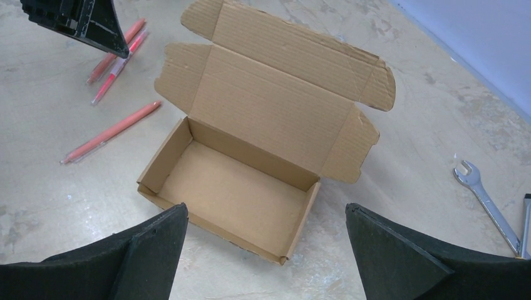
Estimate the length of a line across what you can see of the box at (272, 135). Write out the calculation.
Actual span ≈ 24.5 cm
Edges: (154, 83), (359, 174)
Span in pixels = sqrt((359 - 154)^2 + (174 - 83)^2) = 224 px
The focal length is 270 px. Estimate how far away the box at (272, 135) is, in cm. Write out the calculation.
Depth = focal length * actual span / span in pixels = 270 * 24.5 / 224 = 29.5 cm
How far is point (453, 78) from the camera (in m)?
0.444
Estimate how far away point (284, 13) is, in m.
0.482
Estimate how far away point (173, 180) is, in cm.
34.5
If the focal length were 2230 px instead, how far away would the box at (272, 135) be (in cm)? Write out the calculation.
Depth = focal length * actual span / span in pixels = 2230 * 24.5 / 224 = 243.9 cm
